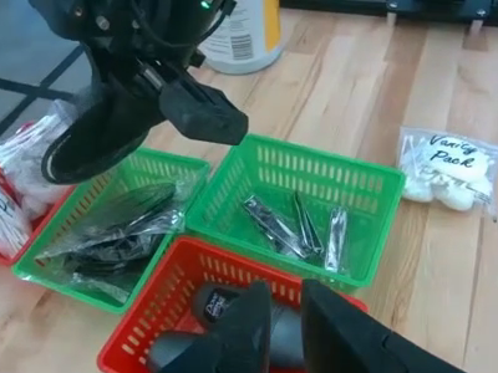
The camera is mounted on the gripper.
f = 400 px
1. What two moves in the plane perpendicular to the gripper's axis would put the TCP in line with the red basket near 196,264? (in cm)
left by 5.7 / down by 8.7
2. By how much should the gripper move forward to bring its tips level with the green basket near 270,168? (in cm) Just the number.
28.4
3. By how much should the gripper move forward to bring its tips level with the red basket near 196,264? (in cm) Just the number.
19.9
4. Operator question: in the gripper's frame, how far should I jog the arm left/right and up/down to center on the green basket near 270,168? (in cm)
right by 0.6 / down by 2.6
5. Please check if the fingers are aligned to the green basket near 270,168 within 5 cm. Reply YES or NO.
YES.
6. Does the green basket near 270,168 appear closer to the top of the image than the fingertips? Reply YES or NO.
YES.
